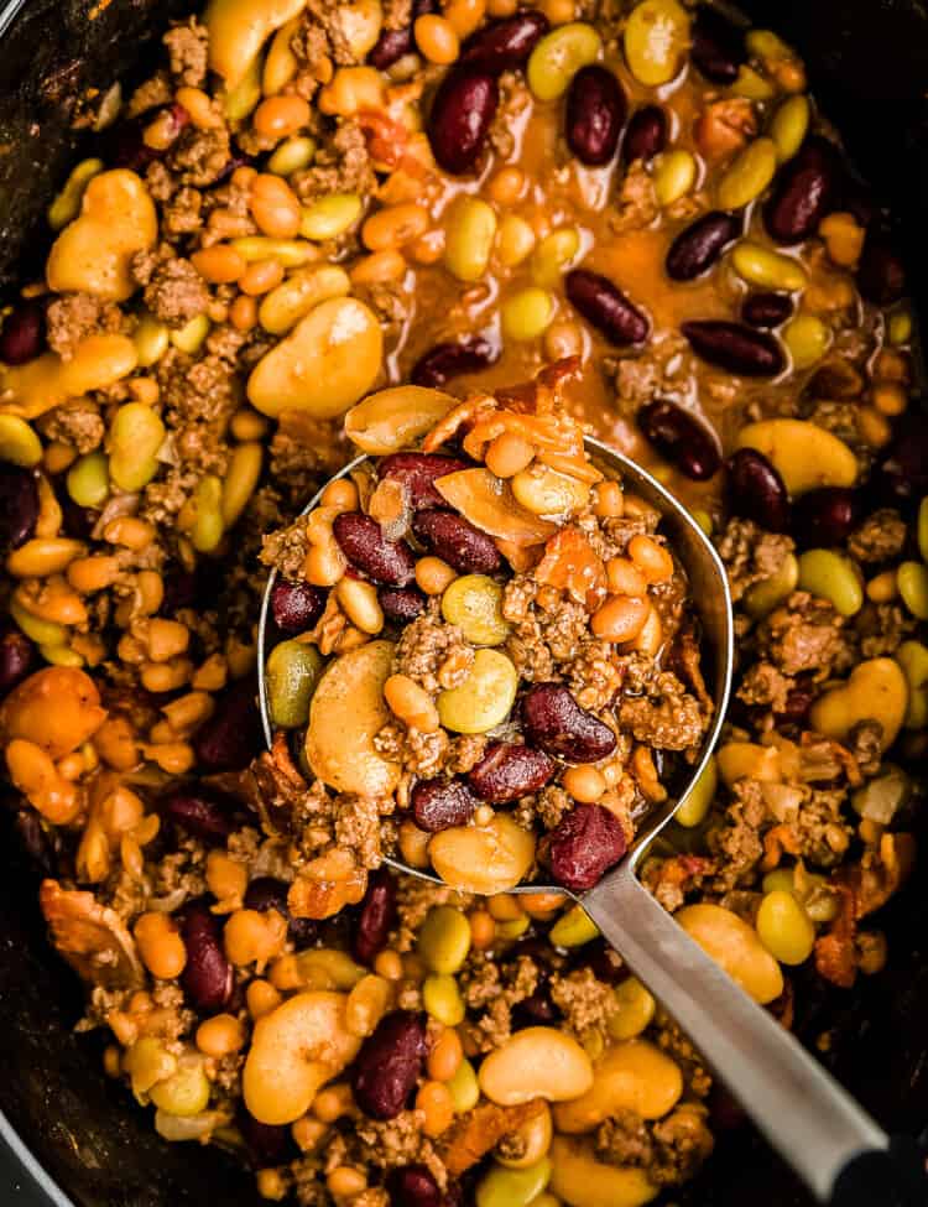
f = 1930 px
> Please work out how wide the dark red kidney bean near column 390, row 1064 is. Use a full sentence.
The dark red kidney bean near column 390, row 1064 is roughly 1.0 cm across.
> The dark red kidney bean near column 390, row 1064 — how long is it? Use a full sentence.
The real-world length of the dark red kidney bean near column 390, row 1064 comes to approximately 1.7 cm.
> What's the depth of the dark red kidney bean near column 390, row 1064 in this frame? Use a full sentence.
The camera's distance to the dark red kidney bean near column 390, row 1064 comes out to 28.9 cm.
